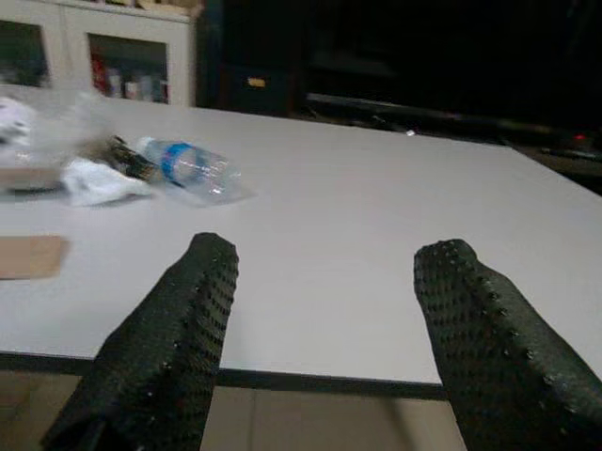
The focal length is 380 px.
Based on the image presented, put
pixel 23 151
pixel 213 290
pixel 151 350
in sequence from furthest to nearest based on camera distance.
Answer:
pixel 23 151 > pixel 213 290 > pixel 151 350

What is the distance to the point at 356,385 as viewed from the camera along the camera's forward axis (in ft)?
0.80

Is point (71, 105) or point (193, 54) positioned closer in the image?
point (71, 105)

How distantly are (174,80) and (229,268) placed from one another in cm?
126.4

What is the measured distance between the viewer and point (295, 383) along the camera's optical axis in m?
0.24

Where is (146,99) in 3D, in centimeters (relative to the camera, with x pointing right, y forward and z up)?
(-51.7, 132.5, 42.6)

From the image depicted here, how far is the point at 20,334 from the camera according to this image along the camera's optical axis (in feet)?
0.79

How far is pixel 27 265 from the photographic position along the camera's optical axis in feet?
0.99

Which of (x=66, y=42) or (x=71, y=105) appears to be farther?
(x=66, y=42)

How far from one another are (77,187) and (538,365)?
0.43 metres

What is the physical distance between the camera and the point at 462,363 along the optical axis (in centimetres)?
7.8

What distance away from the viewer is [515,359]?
6.1cm

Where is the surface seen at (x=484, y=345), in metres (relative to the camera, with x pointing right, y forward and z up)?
(0.034, 0.069, -0.022)

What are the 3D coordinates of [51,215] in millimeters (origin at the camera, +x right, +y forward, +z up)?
(-239, 376, 7)

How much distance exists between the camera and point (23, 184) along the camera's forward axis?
389 mm

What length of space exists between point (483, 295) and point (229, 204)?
392mm

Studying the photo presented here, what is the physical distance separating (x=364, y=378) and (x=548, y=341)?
0.20 metres

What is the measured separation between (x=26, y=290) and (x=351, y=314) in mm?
239

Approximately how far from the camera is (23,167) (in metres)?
0.38

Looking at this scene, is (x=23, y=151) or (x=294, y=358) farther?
(x=23, y=151)

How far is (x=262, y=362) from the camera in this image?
246 mm

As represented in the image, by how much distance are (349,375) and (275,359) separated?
4.9 centimetres

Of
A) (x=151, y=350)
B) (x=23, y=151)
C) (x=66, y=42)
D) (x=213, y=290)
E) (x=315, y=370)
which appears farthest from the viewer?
(x=66, y=42)
